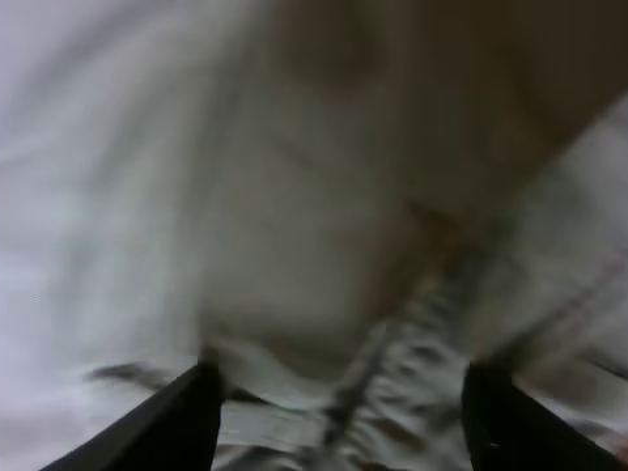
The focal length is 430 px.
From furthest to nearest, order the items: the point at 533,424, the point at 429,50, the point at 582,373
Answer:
1. the point at 582,373
2. the point at 429,50
3. the point at 533,424

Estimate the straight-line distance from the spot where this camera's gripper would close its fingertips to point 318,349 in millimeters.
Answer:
32

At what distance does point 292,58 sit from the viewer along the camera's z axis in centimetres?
10.0

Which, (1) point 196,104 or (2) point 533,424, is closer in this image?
(2) point 533,424

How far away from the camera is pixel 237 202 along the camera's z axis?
0.378ft

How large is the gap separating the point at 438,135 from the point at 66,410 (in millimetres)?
143

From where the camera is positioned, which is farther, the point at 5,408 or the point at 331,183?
the point at 5,408

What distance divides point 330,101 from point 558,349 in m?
0.097

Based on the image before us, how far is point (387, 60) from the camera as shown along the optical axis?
98mm

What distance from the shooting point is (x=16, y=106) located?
110mm

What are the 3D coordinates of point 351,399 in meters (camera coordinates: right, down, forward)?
(0.012, 0.051, 0.132)

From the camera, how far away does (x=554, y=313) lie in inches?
4.64

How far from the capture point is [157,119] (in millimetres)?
110

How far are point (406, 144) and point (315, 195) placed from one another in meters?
0.027

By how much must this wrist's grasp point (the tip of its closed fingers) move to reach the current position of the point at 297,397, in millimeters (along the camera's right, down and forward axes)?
(-11, 16, 38)

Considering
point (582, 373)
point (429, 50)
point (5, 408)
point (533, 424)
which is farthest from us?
point (5, 408)

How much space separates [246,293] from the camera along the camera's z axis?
12.3 cm

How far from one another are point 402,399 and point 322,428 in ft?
0.093

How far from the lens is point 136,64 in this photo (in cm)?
10.4

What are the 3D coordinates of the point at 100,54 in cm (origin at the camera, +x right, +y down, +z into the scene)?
(-5.1, -4.3, 10.3)

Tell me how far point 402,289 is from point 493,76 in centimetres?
5.9

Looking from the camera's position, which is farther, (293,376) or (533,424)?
(293,376)

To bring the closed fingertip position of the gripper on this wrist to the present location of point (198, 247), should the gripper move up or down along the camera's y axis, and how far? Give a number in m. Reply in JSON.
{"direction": "up", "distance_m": 0.031}

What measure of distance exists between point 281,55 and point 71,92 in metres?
0.054

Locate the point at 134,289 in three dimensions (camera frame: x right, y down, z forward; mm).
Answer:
(-52, 16, 128)

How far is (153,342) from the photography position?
0.131 metres

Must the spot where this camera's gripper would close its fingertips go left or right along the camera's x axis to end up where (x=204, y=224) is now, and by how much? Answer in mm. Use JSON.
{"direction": "left", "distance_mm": 35}
